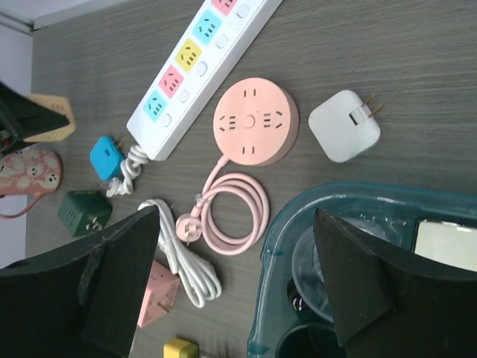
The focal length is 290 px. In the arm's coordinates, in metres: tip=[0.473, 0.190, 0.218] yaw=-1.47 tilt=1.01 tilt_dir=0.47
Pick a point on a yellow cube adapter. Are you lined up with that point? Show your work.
Yellow cube adapter: at (186, 347)
Spot straight below the gripper: (303, 204)
Error right in the picture ≈ -0.191 m
Error up in the picture ≈ -0.208 m
Picture right, in the arm's axes = (cos(yaw), sin(yaw)) = (cos(-1.47), sin(-1.47)) = (0.101, -0.995)
Picture up, in the arm's axes = (-sin(yaw), cos(yaw)) = (0.995, 0.101)
Move = error right * picture right + error up * picture up = -0.191 * (0.101, -0.995) + (-0.208) * (0.995, 0.101) = (-0.226, 0.169) m
Goal = tip + move = (0.473, 0.190) + (-0.226, 0.169) = (0.247, 0.359) m
Length of the move = sqrt((-0.226)^2 + 0.169^2) = 0.282 m
Lined up (within 0.02 m)? 0.282 >= 0.02, so no
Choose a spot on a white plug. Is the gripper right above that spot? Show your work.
White plug: at (343, 124)
Spot straight below the gripper: (303, 204)
Error right in the picture ≈ 0.022 m
Error up in the picture ≈ 0.079 m
Picture right, in the arm's axes = (cos(yaw), sin(yaw)) = (cos(-1.47), sin(-1.47)) = (0.101, -0.995)
Picture up, in the arm's axes = (-sin(yaw), cos(yaw)) = (0.995, 0.101)
Move = error right * picture right + error up * picture up = 0.022 * (0.101, -0.995) + 0.079 * (0.995, 0.101) = (0.081, -0.014) m
Goal = tip + move = (0.473, 0.190) + (0.081, -0.014) = (0.554, 0.176) m
Length of the move = sqrt(0.081^2 + (-0.014)^2) = 0.082 m
Lined up (within 0.02 m)? 0.082 >= 0.02, so no
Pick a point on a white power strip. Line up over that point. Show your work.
White power strip: at (224, 27)
Spot straight below the gripper: (303, 204)
Error right in the picture ≈ -0.112 m
Error up in the picture ≈ 0.207 m
Picture right, in the arm's axes = (cos(yaw), sin(yaw)) = (cos(-1.47), sin(-1.47)) = (0.101, -0.995)
Picture up, in the arm's axes = (-sin(yaw), cos(yaw)) = (0.995, 0.101)
Move = error right * picture right + error up * picture up = -0.112 * (0.101, -0.995) + 0.207 * (0.995, 0.101) = (0.195, 0.132) m
Goal = tip + move = (0.473, 0.190) + (0.195, 0.132) = (0.668, 0.322) m
Length of the move = sqrt(0.195^2 + 0.132^2) = 0.235 m
Lined up already (within 0.02 m)? 0.235 >= 0.02, so no
